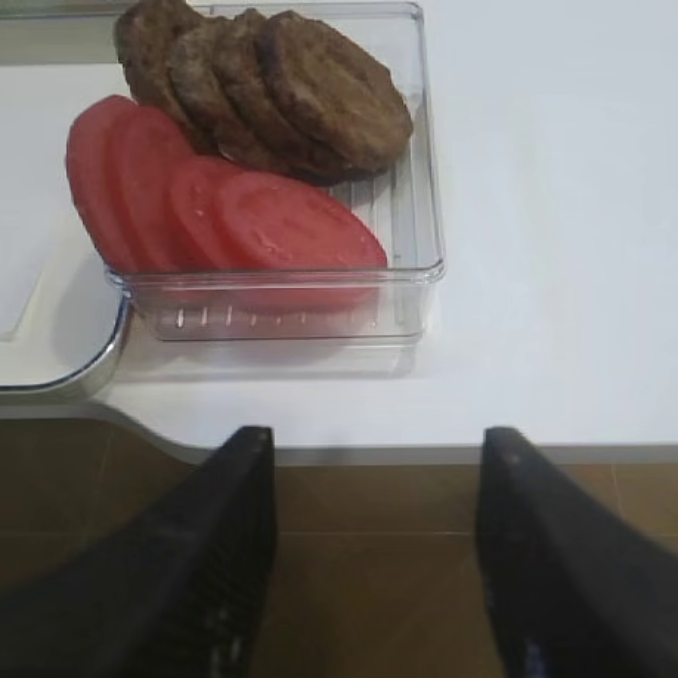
Prompt: Splitting the photo down the middle, which half would be safe to throw away if the red slices at <222, 201> is needed, right or left?
Response: right

Prompt: If this image loads line by line from the top down, which of the brown patties at <274, 83> or the red slices at <222, 201> appears on screen first?
Response: the brown patties

Prompt: In photo terms, if a rope tied to the red slices at <222, 201> is pulled rightwards, does the red slices at <222, 201> move toward the centre or away from the centre?
Response: toward the centre

